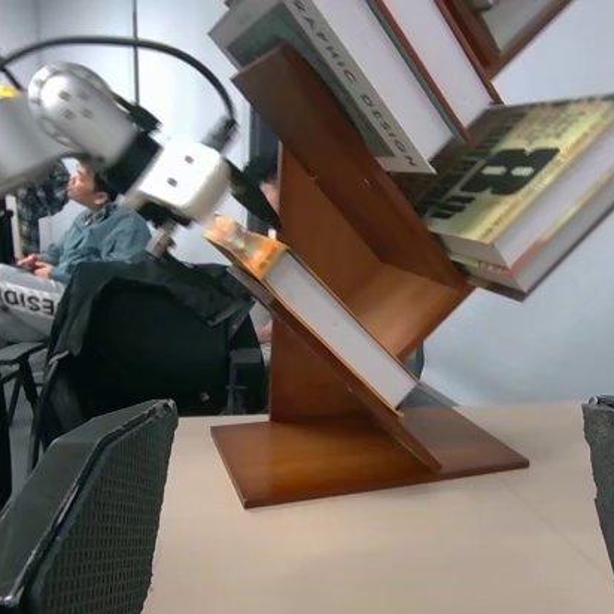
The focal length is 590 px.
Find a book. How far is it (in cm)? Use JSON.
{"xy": [288, 282], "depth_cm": 43.3}
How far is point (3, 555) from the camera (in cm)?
6.0
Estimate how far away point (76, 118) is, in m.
0.375
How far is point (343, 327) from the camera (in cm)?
46.5
